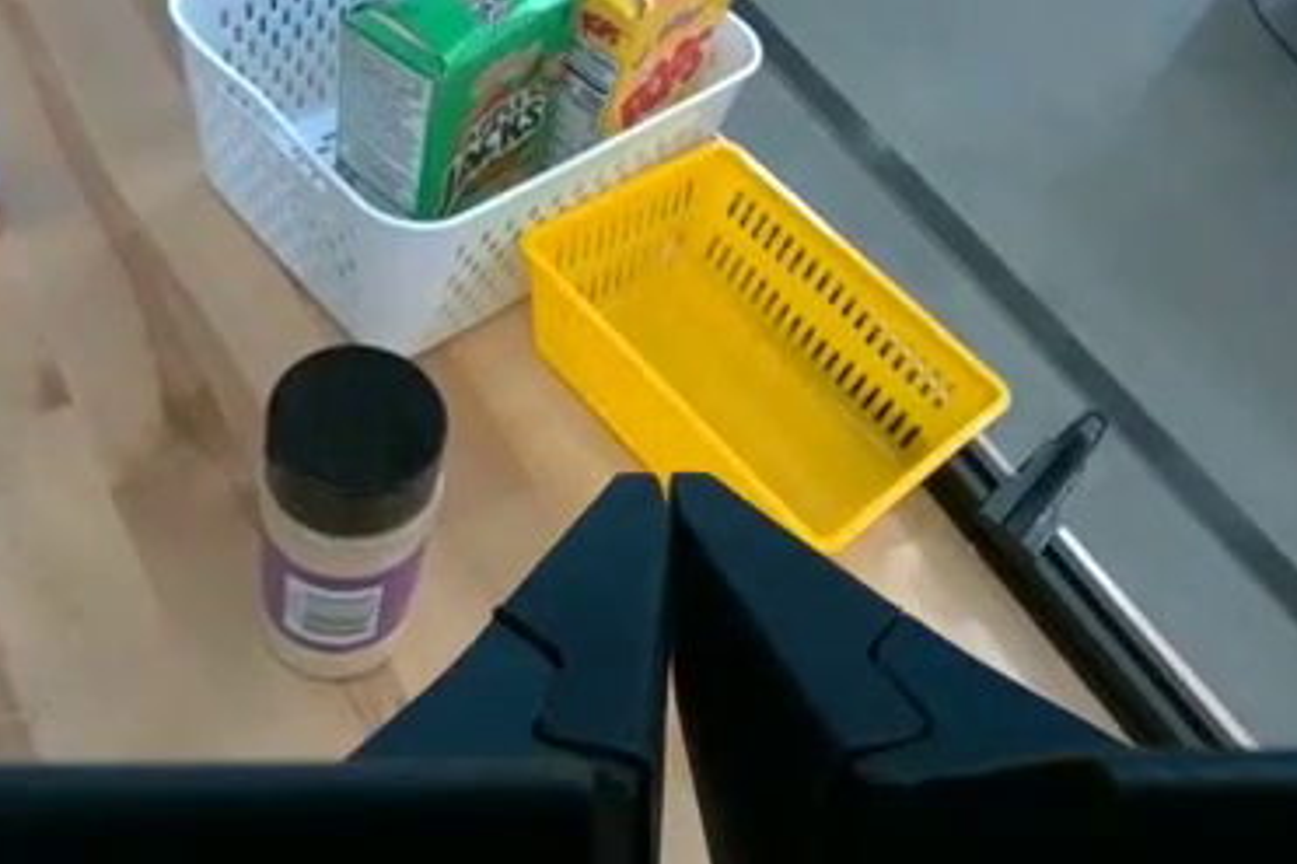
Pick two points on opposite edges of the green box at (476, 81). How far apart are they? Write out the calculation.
True size ≈ 7.4 cm
Opposite edges: (340, 65), (551, 91)
Size in the image = sqrt((551 - 340)^2 + (91 - 65)^2) = 213 px
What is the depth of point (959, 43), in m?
2.15
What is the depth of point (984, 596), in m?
0.41
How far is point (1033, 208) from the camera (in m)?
1.89
